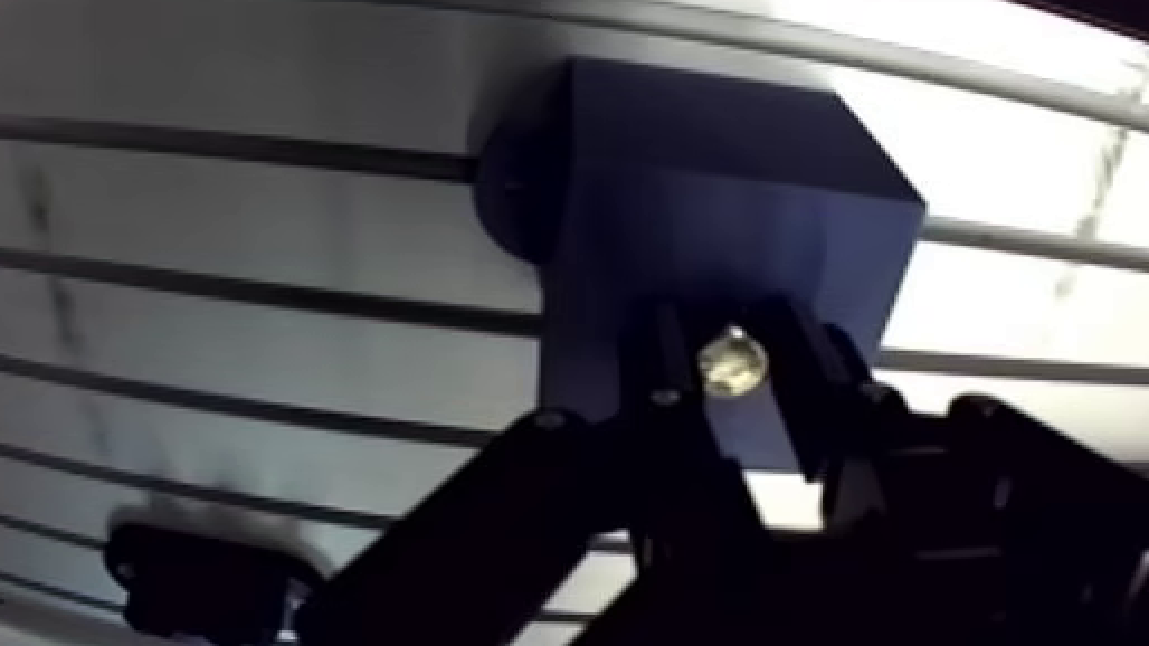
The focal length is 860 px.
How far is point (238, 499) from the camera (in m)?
0.31
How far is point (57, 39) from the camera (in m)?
0.21
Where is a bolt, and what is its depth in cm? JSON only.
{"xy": [729, 356], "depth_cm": 17.4}
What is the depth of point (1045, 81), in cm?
23.0
